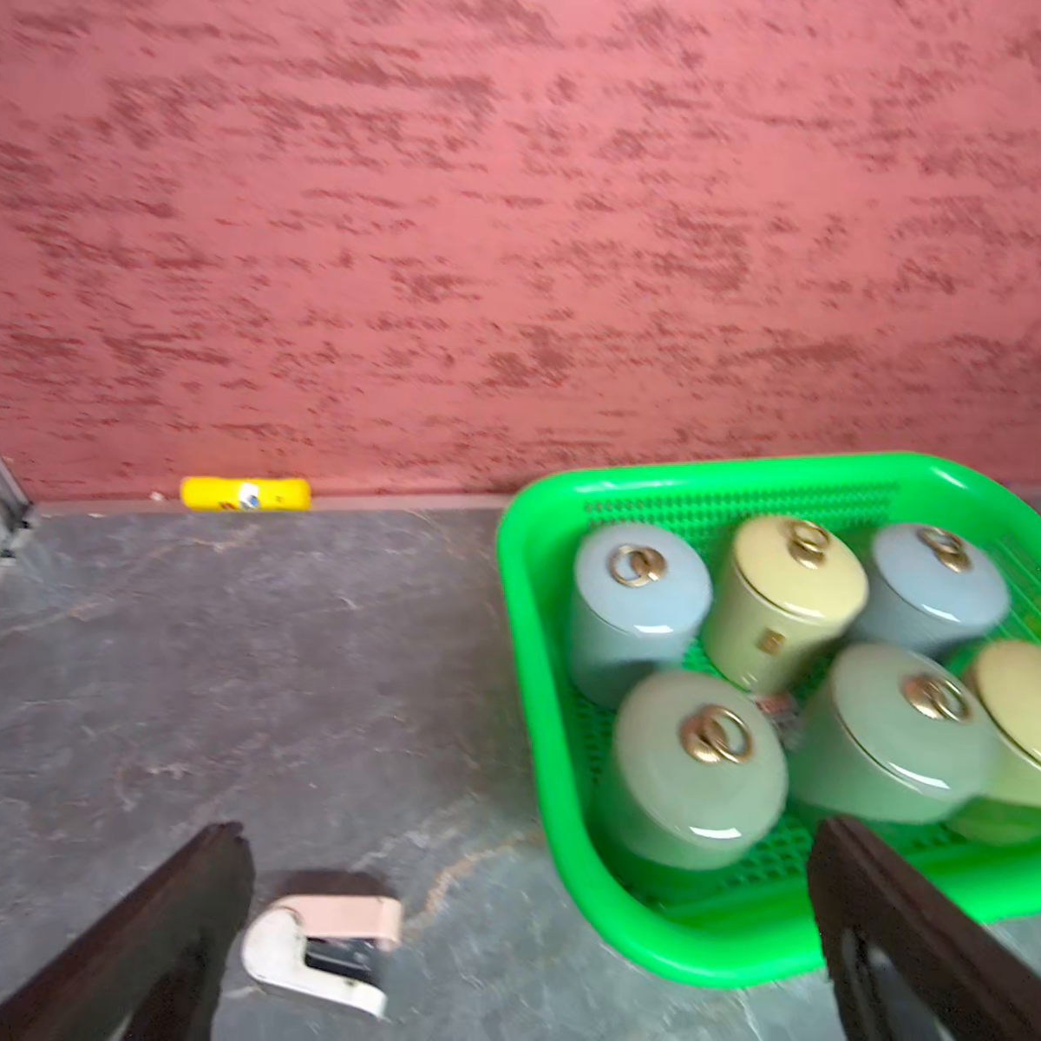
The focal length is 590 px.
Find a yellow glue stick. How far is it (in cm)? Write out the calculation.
Location: (208, 493)
Edge pixels: (180, 493), (310, 493)
Size in the image = 310 − 180 = 130 px
Actual size ≈ 10.4 cm
Distance from the camera = focal length × actual size ÷ size in the image = 590 × 10.4 ÷ 130 = 47.2 cm
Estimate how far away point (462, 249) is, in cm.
39.8
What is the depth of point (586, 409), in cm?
49.8
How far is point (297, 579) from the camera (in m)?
0.436
